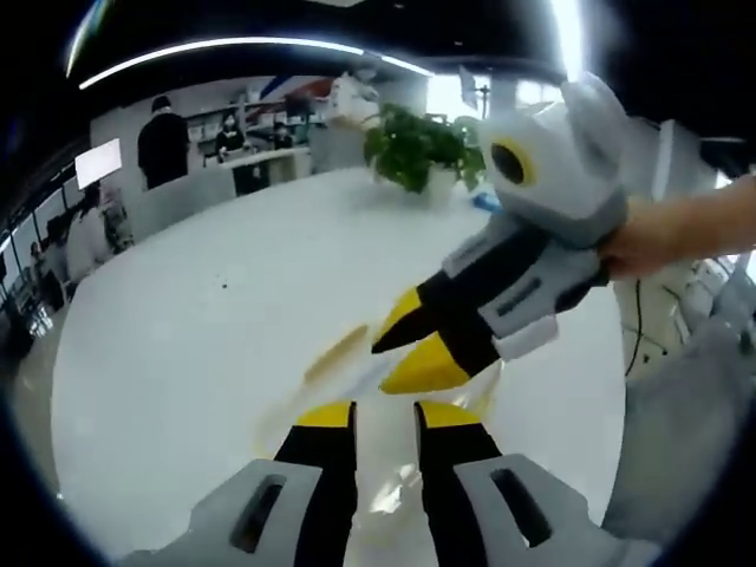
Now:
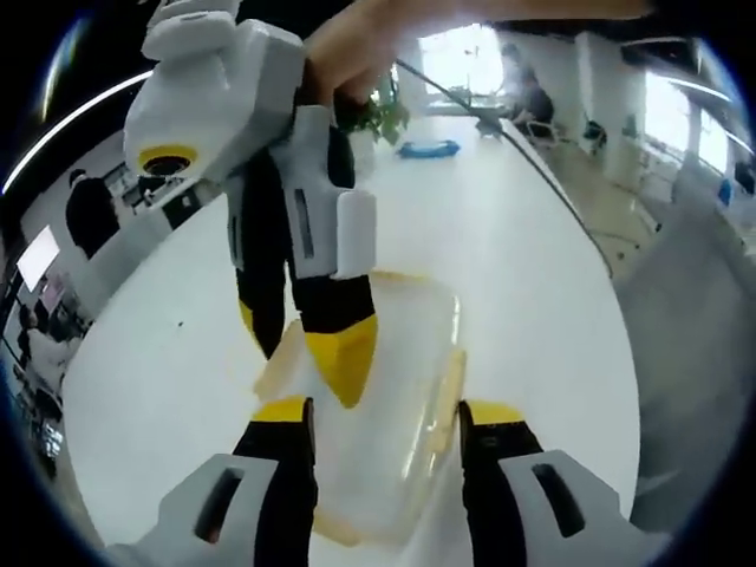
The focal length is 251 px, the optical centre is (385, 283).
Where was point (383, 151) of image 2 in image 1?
[459, 194]
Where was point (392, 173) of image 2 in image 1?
[465, 218]
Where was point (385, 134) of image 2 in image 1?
[466, 178]
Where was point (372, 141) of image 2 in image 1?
[453, 182]
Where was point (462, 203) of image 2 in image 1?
hidden
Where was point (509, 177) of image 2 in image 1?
hidden
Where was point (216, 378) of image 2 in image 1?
[247, 347]
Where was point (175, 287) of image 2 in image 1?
[229, 250]
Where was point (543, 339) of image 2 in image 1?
[551, 412]
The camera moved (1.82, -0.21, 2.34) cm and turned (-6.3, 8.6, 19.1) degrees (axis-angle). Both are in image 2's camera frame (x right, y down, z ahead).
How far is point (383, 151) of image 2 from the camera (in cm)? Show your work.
Same point in image 1: (459, 194)
Lens distortion: too large to triangulate
Estimated depth ≈ 76.5 cm
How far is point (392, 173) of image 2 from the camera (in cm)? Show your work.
Same point in image 1: (465, 218)
Lens distortion: too large to triangulate
Estimated depth ≈ 57.4 cm
